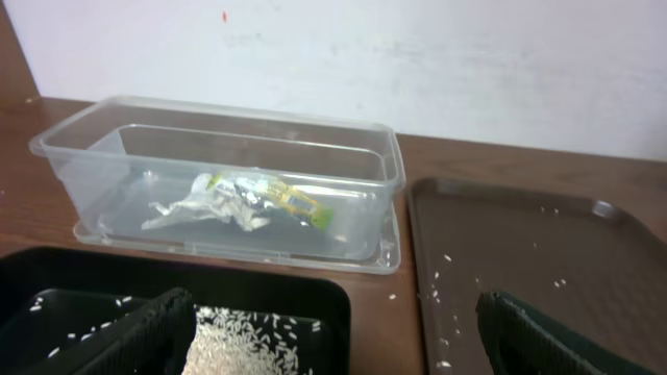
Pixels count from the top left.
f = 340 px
> Is the black tray seen at <79, 280> leftward or rightward of the gripper? Tell me briefly.
My answer: left.
> Depth reading at the black tray seen at <79, 280>? Tell me briefly.
Somewhere near 27.8 centimetres.
